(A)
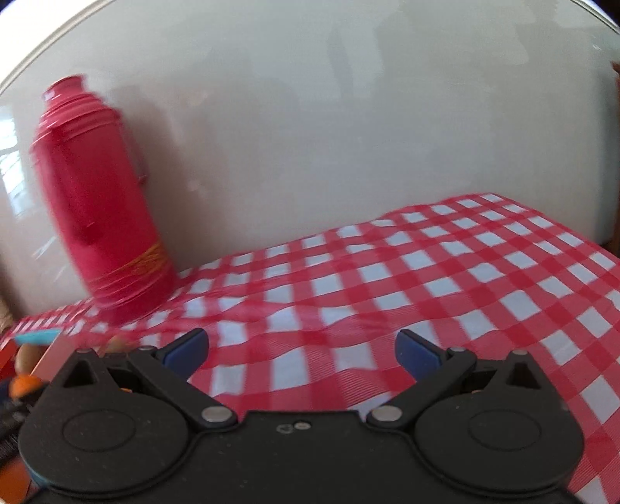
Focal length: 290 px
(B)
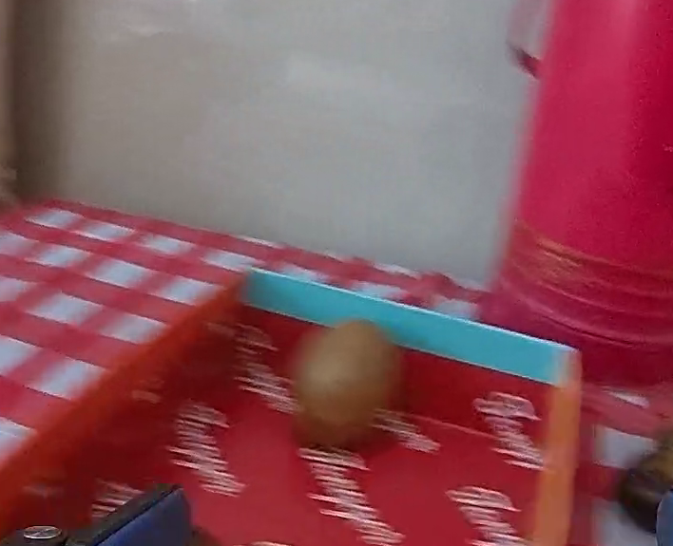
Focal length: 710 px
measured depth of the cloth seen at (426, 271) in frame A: 29.5 cm
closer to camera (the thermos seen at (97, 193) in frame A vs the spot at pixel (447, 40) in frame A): the thermos seen at (97, 193) in frame A
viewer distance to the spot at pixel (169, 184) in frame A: 41.9 cm
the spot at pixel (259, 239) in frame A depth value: 47.0 cm
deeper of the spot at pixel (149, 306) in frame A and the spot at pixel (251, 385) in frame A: the spot at pixel (149, 306) in frame A
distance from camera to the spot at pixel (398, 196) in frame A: 45.9 cm
